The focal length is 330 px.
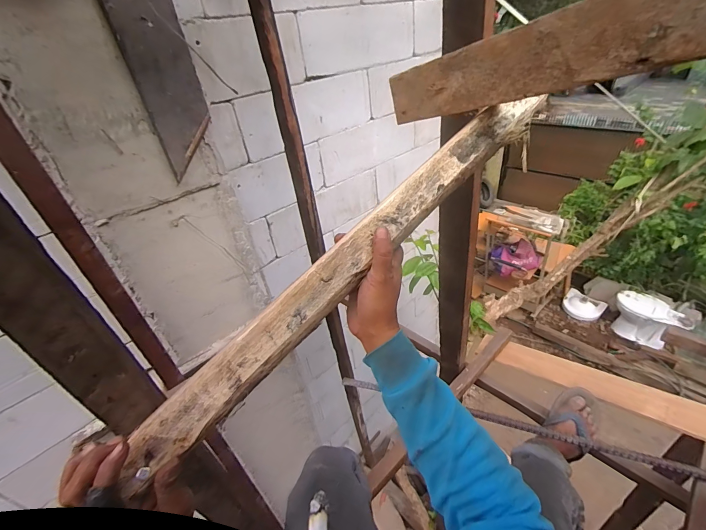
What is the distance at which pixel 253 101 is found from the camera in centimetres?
104.4

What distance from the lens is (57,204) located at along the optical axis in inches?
26.37

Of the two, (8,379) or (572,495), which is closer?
(572,495)

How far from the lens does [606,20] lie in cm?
30.1

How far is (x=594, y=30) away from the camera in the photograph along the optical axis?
310 mm

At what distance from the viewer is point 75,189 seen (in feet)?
2.641

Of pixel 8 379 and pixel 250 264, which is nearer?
pixel 8 379

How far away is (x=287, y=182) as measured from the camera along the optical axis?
124.0 cm

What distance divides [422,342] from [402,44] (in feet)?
3.836

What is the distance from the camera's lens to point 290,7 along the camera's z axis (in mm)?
1018

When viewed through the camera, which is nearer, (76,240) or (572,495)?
(572,495)

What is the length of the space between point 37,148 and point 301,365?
1.256 meters

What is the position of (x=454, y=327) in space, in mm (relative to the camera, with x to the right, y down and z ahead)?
(271, 167, 878)

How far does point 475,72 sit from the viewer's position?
0.411 meters

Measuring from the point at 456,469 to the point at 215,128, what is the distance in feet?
3.432

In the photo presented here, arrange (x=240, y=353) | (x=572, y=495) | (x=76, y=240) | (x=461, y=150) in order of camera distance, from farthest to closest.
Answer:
1. (x=76, y=240)
2. (x=572, y=495)
3. (x=461, y=150)
4. (x=240, y=353)

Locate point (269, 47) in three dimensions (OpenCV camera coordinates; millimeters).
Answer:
(-217, -568, 862)

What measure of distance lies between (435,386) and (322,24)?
1.233 metres

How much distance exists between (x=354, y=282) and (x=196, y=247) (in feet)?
2.841

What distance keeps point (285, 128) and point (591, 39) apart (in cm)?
84.2

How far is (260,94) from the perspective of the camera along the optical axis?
105.4cm

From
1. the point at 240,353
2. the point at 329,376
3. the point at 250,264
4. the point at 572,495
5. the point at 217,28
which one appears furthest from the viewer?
the point at 329,376

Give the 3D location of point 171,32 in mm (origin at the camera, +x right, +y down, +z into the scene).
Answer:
(-458, -586, 832)
